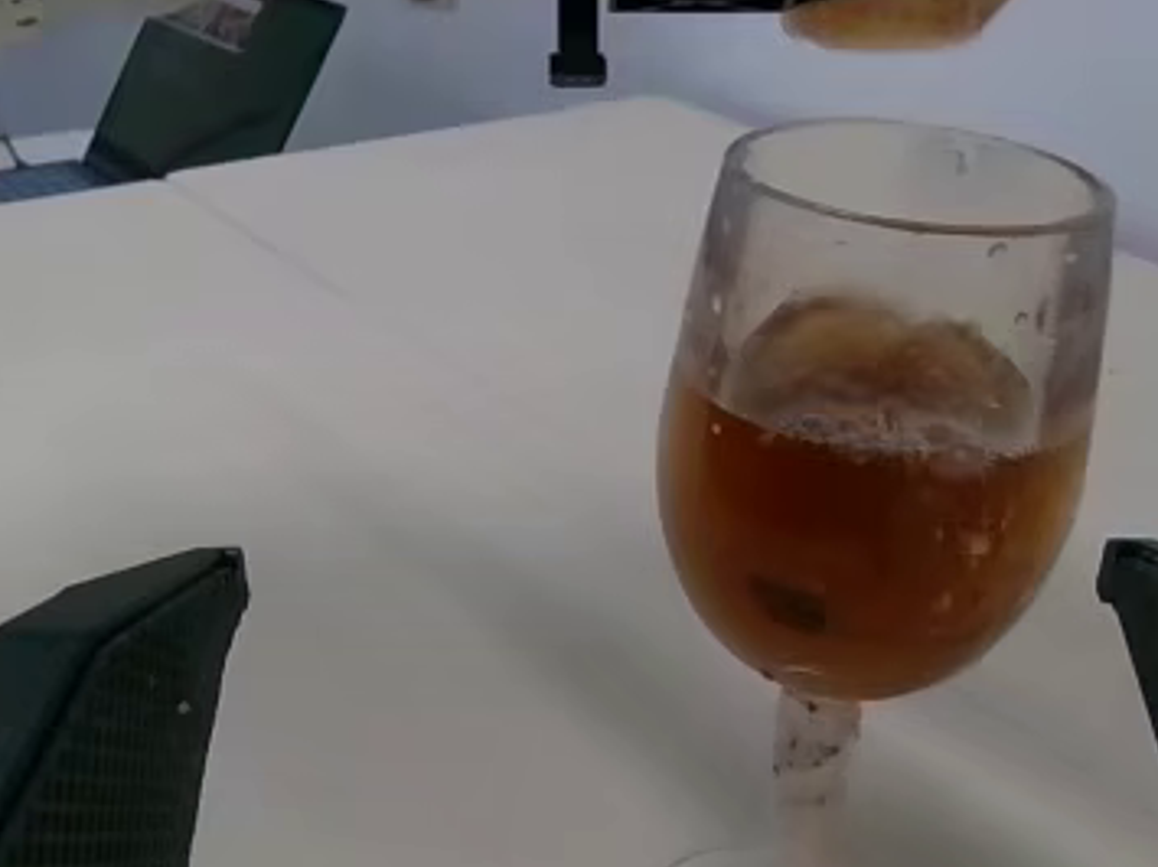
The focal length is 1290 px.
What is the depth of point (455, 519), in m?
0.439
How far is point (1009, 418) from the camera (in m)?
0.205
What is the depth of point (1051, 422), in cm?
21.1
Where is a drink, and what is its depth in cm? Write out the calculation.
Position in the image: (872, 490)
Opposite edges: (664, 460), (1059, 549)
Size in the image = √((1059 - 664)² + (549 - 460)²) = 405 px
Physical size ≈ 7.0 cm
Depth = focal length × physical size / size in the image = 1290 × 7.0 / 405 = 22.3 cm
